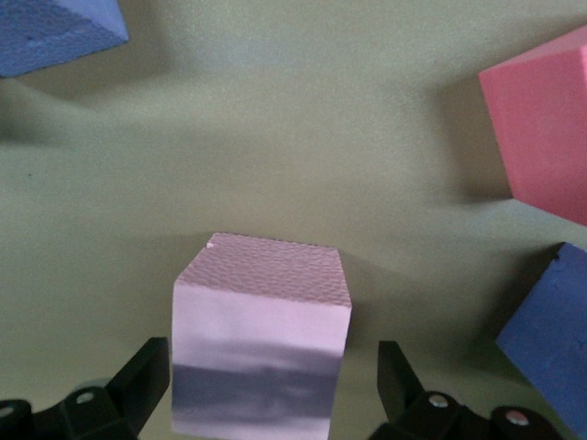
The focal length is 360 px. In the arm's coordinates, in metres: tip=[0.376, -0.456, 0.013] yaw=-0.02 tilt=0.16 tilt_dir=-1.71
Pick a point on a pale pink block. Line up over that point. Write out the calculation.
Pale pink block: pixel (262, 311)
Where the gripper would land: (274, 358)
Gap right in the image: about 0.000 m
Gap up in the image: about 0.044 m
Image right, in the arm's axes = (cos(yaw), sin(yaw)) = (cos(-0.02), sin(-0.02)) = (1.000, -0.020)
Image up, in the arm's axes = (-sin(yaw), cos(yaw)) = (0.020, 1.000)
Move = gap right * image right + gap up * image up = 0.000 * (1.000, -0.020) + 0.044 * (0.020, 1.000) = (0.001, 0.044) m
Goal = tip + move = (0.376, -0.456) + (0.001, 0.044) = (0.377, -0.412) m
Distance to move = sqrt(0.001^2 + 0.044^2) = 0.044 m
Lined up already (within 0.02 m)? 0.044 >= 0.02, so no
